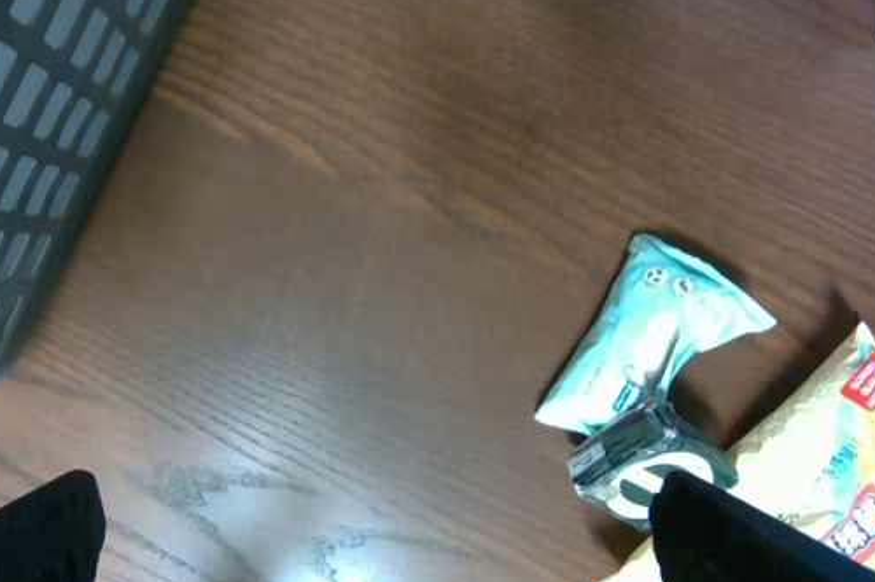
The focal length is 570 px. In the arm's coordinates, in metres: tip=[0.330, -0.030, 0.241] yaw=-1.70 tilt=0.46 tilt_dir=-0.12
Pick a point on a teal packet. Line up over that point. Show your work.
Teal packet: pixel (676, 311)
Spot straight below the gripper: (369, 364)
Offset right in the picture ≈ 0.168 m
Offset up in the picture ≈ 0.034 m
Picture right, in the arm's axes = (cos(yaw), sin(yaw)) = (cos(-1.70), sin(-1.70)) = (-0.129, -0.992)
Picture up, in the arm's axes = (-sin(yaw), cos(yaw)) = (0.992, -0.129)
Move = offset right × picture right + offset up × picture up = 0.168 × (-0.129, -0.992) + 0.034 × (0.992, -0.129) = (0.012, -0.171) m
New position = tip + move = (0.330, -0.030) + (0.012, -0.171) = (0.342, -0.201) m
Length of the move = √(0.012² + (-0.171)²) = 0.171 m
Lined up to begin with (within 0.02 m)? 0.171 ≥ 0.02, so no
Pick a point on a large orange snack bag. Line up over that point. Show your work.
Large orange snack bag: pixel (828, 458)
Spot straight below the gripper: (369, 364)
Offset right in the picture ≈ 0.237 m
Offset up in the picture ≈ -0.041 m
Picture right, in the arm's axes = (cos(yaw), sin(yaw)) = (cos(-1.70), sin(-1.70)) = (-0.129, -0.992)
Picture up, in the arm's axes = (-sin(yaw), cos(yaw)) = (0.992, -0.129)
Move = offset right × picture right + offset up × picture up = 0.237 × (-0.129, -0.992) + (-0.041) × (0.992, -0.129) = (-0.071, -0.230) m
New position = tip + move = (0.330, -0.030) + (-0.071, -0.230) = (0.259, -0.260) m
Length of the move = √((-0.071)² + (-0.230)²) = 0.241 m
Lined up to begin with (within 0.02 m)? 0.241 ≥ 0.02, so no
